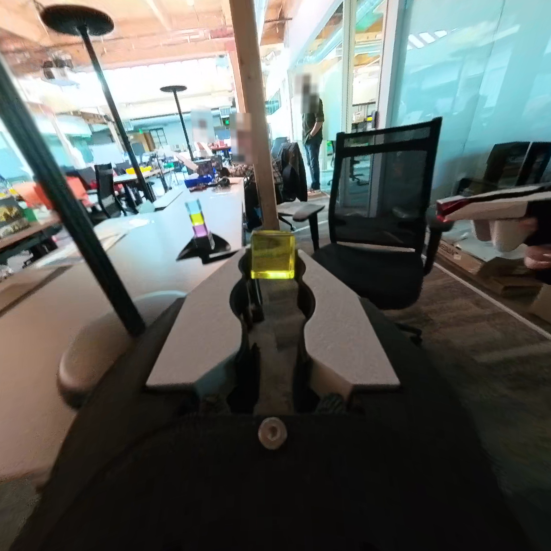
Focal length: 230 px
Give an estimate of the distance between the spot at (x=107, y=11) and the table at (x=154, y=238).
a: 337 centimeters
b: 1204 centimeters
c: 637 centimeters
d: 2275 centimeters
c
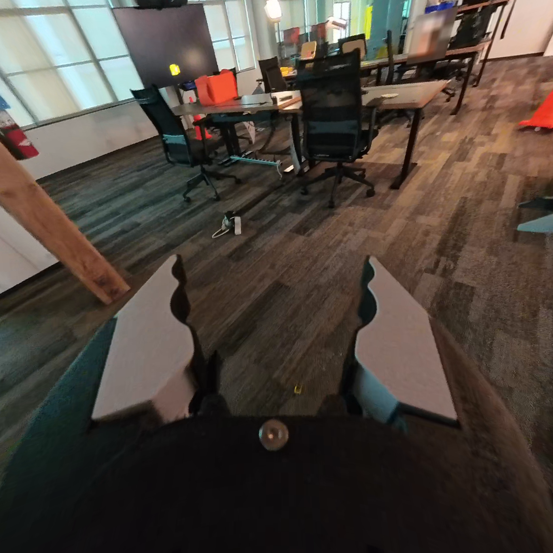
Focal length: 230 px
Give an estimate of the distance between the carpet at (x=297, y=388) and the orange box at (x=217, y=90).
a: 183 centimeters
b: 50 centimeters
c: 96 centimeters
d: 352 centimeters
d
